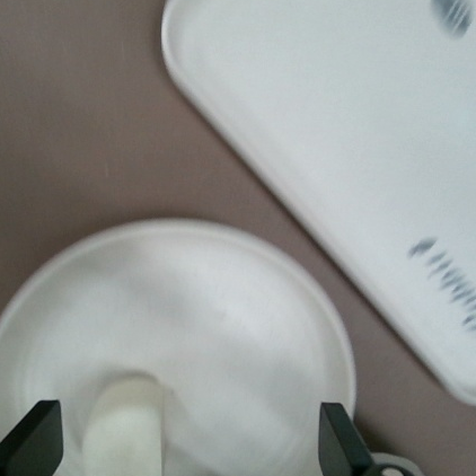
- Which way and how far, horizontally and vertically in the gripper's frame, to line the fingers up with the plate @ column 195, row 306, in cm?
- Left: 0.2 cm, up: 3.2 cm.
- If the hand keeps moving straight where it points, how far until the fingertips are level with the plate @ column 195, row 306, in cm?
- Approx. 7.9 cm.
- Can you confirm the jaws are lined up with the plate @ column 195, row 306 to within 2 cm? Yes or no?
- No
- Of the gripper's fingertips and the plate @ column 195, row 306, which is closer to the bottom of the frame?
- The gripper's fingertips.
